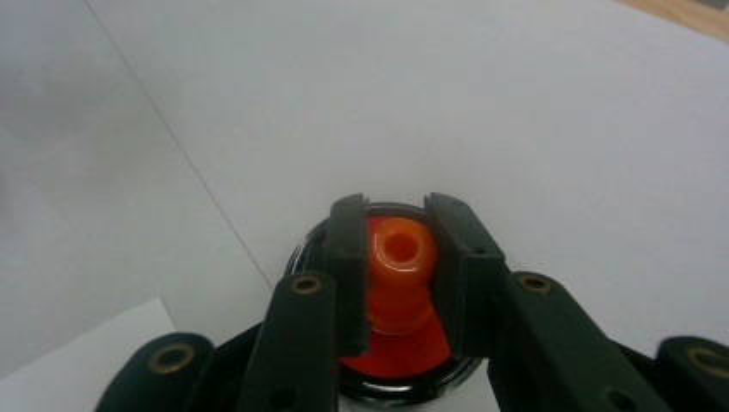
In this image, the depth of the surface at (174, 323) is roughly 12.3 centimeters.
In this image, the depth of the surface at (203, 105) is roughly 18.9 centimeters.
In this image, the depth of the surface at (122, 90) is roughly 19.6 centimeters.
In this image, the depth of the surface at (408, 88) is roughly 19.8 centimeters.
In this image, the depth of the surface at (214, 47) is roughly 22.1 centimeters.
